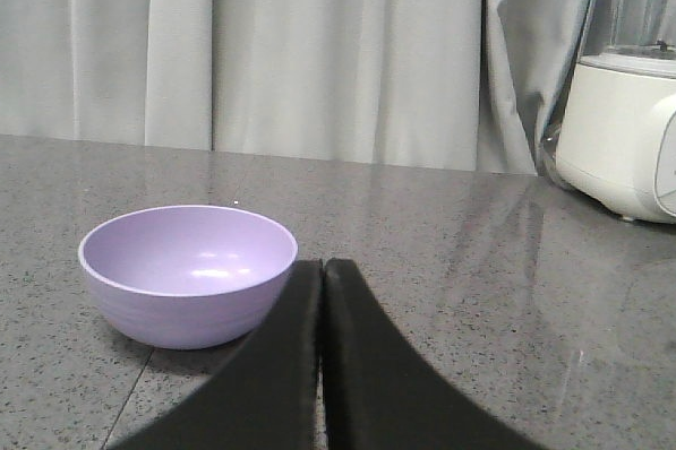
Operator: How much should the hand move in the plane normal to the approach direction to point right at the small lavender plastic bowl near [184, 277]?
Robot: left 9.9 cm, then down 15.3 cm
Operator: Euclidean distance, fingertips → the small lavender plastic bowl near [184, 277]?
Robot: 30.8 cm
